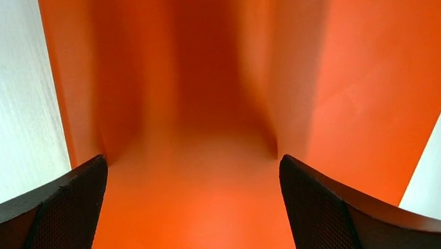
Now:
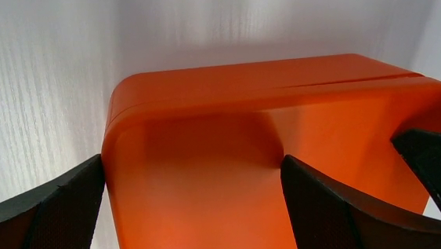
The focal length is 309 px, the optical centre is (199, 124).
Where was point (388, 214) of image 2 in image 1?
on the gripper
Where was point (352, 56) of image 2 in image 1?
out of view
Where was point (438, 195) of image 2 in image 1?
moved
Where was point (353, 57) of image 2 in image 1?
out of view
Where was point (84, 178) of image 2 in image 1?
on the gripper
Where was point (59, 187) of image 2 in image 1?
on the gripper
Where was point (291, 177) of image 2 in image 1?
on the gripper
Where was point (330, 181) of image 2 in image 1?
on the gripper
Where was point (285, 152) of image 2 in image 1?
moved
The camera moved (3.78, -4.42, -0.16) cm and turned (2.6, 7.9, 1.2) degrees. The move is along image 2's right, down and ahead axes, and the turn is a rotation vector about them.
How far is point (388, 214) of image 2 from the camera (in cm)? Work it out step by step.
Match in image 1: it moves with the camera, so can't triangulate
Depth by eye ≈ 7.9 cm
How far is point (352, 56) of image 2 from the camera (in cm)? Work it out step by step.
Match in image 1: out of view, so can't triangulate
Depth by eye ≈ 19.7 cm
